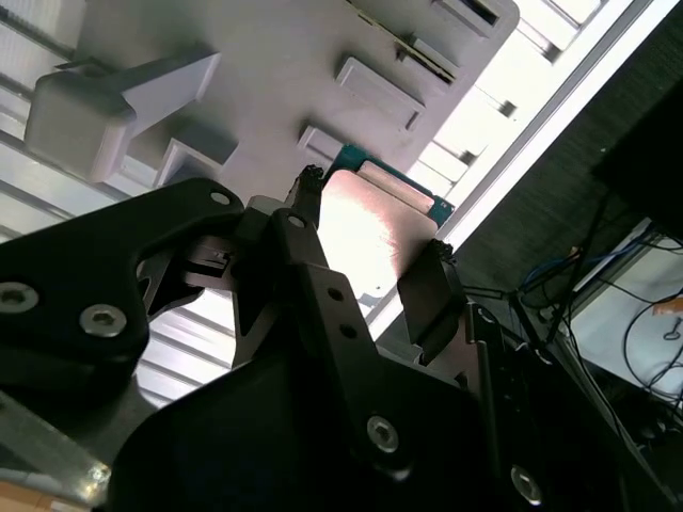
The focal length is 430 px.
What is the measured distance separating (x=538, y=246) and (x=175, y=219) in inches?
52.89

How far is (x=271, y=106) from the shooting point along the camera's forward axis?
0.890 ft

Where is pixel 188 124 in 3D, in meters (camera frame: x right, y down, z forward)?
(-0.100, -0.086, 0.279)

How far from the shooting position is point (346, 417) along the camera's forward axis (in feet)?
0.20

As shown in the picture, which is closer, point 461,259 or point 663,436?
point 461,259

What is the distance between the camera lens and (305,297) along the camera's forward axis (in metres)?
0.08

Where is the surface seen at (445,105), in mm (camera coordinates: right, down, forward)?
(67, -94, 268)

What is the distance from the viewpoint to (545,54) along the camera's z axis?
0.848 feet

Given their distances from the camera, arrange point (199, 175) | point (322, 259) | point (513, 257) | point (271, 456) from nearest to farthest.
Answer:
point (271, 456) < point (322, 259) < point (199, 175) < point (513, 257)

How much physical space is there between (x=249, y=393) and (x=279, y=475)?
0.045ft

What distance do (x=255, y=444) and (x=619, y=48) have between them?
308 mm

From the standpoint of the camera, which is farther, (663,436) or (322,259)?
(663,436)

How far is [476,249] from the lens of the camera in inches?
50.64

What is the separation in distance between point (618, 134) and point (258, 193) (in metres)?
1.13

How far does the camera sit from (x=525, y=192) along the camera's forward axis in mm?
1180

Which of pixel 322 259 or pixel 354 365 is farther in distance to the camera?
pixel 322 259

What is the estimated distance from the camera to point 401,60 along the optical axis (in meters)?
0.24

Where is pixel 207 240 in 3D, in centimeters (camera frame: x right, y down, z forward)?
(-3.1, -0.3, 10.0)

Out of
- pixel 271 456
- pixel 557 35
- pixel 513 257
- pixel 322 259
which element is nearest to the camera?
pixel 271 456

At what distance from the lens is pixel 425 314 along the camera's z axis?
0.442ft

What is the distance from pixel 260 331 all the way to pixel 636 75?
1.25 m

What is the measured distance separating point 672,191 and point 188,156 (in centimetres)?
104.5

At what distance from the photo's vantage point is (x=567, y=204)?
1.19 metres
